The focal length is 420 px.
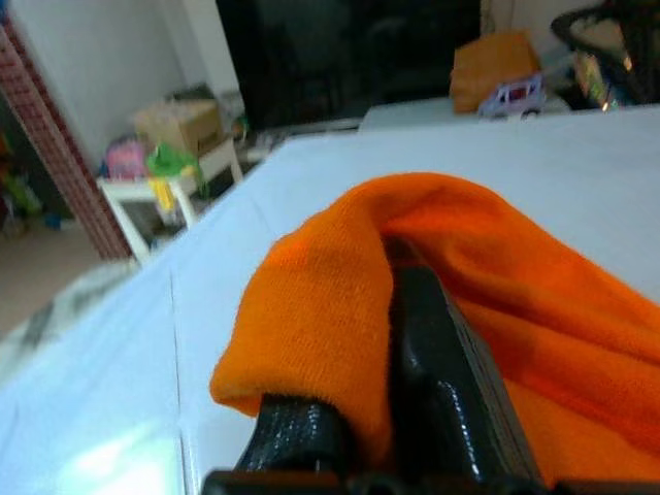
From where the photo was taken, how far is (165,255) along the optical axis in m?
0.447

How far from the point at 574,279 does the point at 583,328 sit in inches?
0.68

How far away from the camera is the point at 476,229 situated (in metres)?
0.098

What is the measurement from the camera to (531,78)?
3.959 ft

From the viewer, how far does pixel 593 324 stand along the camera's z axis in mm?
91

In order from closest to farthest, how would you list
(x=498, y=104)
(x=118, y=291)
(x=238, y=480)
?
1. (x=238, y=480)
2. (x=118, y=291)
3. (x=498, y=104)

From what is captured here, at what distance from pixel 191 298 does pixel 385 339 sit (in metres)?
0.333

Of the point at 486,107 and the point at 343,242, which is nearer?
the point at 343,242

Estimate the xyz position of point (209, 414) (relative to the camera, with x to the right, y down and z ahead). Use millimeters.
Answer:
(-72, 105, 254)

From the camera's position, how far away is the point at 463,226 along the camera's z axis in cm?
9.7

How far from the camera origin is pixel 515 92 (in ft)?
3.992

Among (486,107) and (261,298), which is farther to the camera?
(486,107)

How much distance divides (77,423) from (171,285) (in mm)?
146

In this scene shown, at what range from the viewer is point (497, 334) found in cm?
9.0

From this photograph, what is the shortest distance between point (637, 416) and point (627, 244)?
29.8 centimetres

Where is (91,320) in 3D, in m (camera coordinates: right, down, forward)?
(-0.206, 0.069, 0.363)

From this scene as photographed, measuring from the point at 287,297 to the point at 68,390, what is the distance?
12.07 inches

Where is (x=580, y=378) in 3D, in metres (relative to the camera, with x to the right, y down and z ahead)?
(0.051, 0.028, 0.085)

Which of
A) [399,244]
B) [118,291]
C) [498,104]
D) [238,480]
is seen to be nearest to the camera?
[238,480]

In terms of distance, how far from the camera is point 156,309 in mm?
360

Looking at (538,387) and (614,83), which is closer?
(538,387)

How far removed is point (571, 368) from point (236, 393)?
6.8 centimetres

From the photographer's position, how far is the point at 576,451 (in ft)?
0.257
